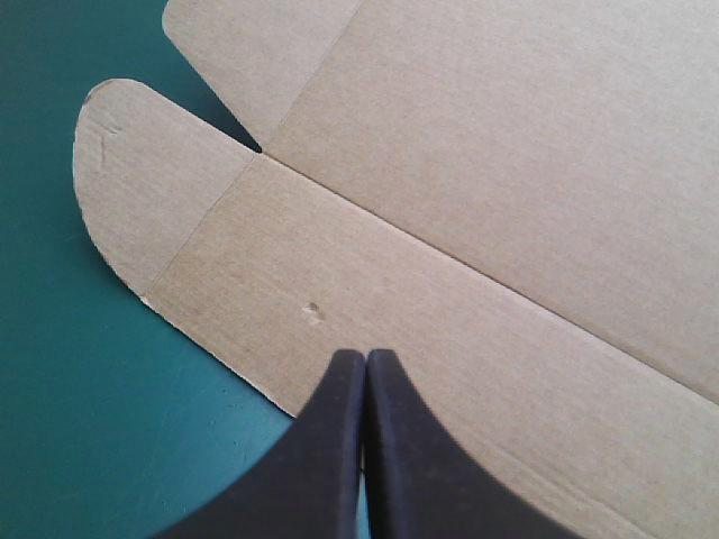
Q1. From the camera, how far is pixel (322, 512) (cm)?
A1. 6.3 cm

Q2. From the camera, how far is pixel (566, 399) (cm)?
A2. 25.0 cm

Q3. From the camera, how far is pixel (706, 311) (cm)?
A3. 27.2 cm

Q4. From the camera, how far is pixel (322, 493) (cm)?
A4. 6.8 cm

